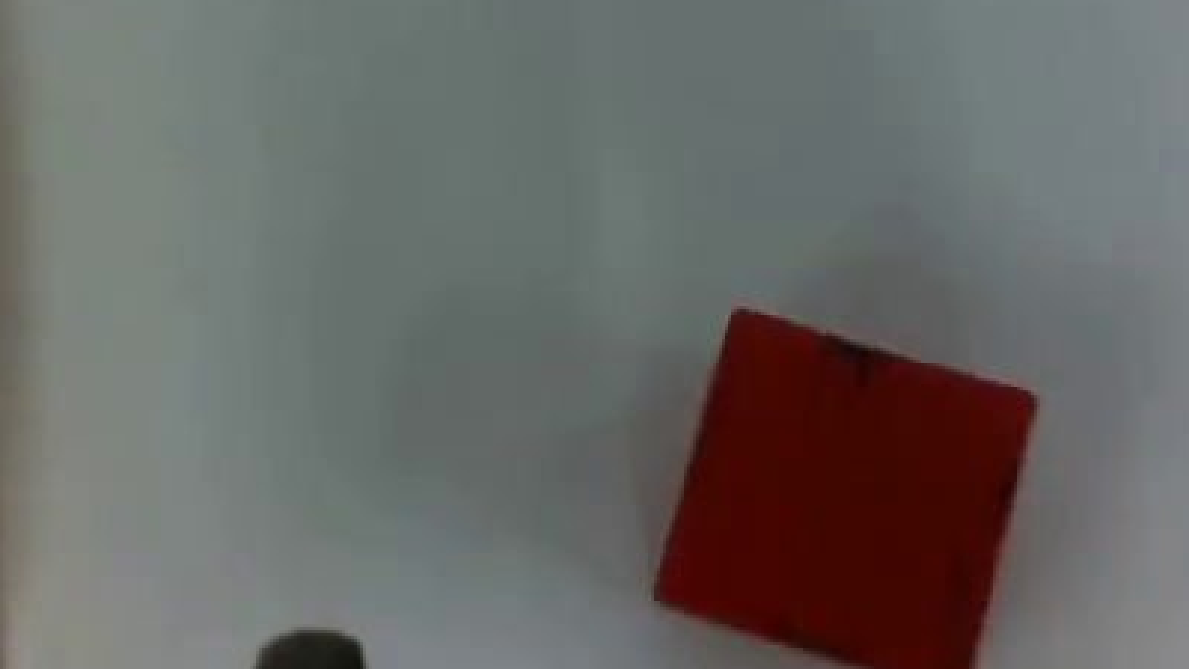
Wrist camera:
Q: Before the grasp: does the red block fit within a 6 cm grip aperture? Return a boolean.
A: True
Q: Where along the depth axis is the red block, counting from the camera? No need to be exact.
A: 28 cm
